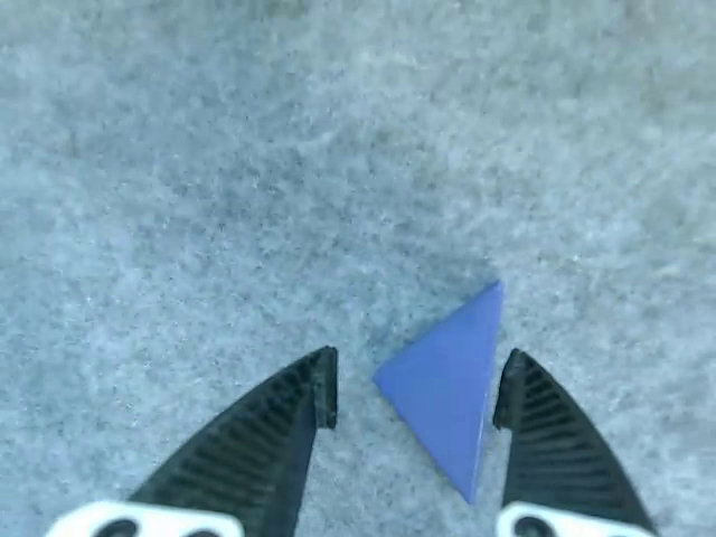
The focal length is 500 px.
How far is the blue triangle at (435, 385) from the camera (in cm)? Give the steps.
Physical span ≈ 3.4 cm
Edge pixels: (375, 377), (488, 392)
Apparent span = √((488 - 375)² + (392 - 377)²) = 114 px
Distance from the camera = focal length · physical span / apparent span = 500 · 3.4 / 114 = 14.9 cm
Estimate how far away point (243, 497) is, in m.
0.080
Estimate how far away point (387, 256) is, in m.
0.154
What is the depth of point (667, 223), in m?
0.138
